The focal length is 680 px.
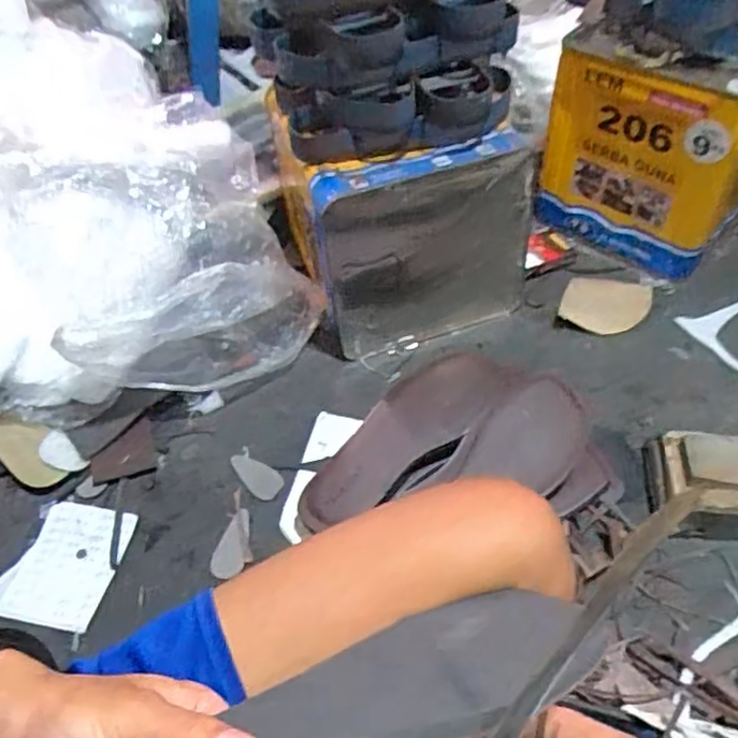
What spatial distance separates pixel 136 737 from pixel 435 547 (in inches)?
7.76

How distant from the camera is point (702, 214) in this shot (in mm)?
812

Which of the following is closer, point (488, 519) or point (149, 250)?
point (488, 519)

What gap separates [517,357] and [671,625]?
0.336 metres

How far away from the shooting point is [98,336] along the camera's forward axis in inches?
26.23

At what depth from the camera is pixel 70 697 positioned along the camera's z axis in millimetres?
298

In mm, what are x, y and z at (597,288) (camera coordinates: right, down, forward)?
(294, -104, 882)

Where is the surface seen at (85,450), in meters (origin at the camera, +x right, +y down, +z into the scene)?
(-0.317, 0.091, 0.765)

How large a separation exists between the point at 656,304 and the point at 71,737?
79.0cm

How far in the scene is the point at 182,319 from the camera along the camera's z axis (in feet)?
2.287

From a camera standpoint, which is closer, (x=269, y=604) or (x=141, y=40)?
(x=269, y=604)

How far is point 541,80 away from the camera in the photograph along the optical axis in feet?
3.393

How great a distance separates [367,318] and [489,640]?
1.831 ft

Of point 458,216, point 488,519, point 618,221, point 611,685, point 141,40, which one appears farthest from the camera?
point 141,40

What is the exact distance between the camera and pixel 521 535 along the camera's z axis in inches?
16.31

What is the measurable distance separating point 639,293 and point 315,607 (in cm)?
64.0

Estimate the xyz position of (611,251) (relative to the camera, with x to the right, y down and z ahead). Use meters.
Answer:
(0.326, -0.157, 0.919)

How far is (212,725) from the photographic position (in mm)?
277

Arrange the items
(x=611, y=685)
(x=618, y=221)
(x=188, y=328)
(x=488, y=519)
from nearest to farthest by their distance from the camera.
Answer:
1. (x=488, y=519)
2. (x=611, y=685)
3. (x=188, y=328)
4. (x=618, y=221)

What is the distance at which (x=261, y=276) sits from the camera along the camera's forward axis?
0.755 m

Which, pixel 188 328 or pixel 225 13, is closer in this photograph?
pixel 188 328

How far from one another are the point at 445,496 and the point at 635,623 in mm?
287

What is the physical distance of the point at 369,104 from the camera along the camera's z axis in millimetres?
683
